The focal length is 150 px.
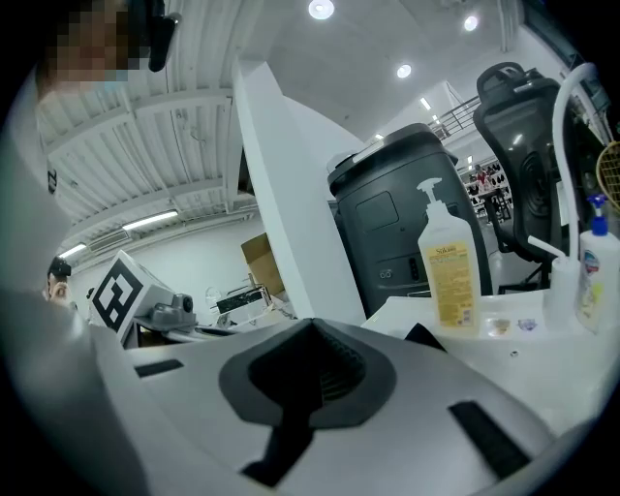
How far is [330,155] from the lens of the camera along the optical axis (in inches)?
87.64

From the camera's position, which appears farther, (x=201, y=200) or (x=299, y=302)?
(x=201, y=200)

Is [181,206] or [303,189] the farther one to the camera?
[181,206]

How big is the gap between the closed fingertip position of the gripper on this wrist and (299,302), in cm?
51.4

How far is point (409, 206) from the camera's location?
0.456 metres

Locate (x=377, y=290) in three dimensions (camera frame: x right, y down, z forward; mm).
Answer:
(283, 187, 606)

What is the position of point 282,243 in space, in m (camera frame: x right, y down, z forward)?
(-0.120, -0.017, 0.560)

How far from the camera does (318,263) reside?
554mm

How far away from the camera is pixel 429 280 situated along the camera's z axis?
0.238m

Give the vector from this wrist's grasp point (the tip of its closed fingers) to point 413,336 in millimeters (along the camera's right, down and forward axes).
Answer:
(223, 140, 146)

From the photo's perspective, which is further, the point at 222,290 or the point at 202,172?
the point at 222,290

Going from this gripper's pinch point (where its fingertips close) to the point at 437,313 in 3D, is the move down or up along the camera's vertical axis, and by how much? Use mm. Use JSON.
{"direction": "down", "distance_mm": 82}

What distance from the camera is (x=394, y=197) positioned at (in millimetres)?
482

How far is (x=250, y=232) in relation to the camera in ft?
12.817

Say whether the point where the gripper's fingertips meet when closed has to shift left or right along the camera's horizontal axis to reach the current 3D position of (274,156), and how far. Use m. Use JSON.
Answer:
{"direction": "left", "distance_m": 0.156}

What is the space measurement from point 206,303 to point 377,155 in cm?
422.7

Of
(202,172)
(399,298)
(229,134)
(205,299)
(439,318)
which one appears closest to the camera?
(439,318)

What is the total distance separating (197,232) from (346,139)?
4214mm

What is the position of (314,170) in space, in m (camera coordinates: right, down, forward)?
(0.005, -0.360, 0.637)

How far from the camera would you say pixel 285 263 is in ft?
1.953

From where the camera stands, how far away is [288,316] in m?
0.758

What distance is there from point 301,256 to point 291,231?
99 mm

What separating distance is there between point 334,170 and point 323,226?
0.240 metres

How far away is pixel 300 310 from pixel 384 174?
64.6 cm

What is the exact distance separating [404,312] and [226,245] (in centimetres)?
410.3

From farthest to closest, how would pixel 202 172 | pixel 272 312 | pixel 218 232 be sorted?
1. pixel 218 232
2. pixel 202 172
3. pixel 272 312

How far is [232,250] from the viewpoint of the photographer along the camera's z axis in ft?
11.754
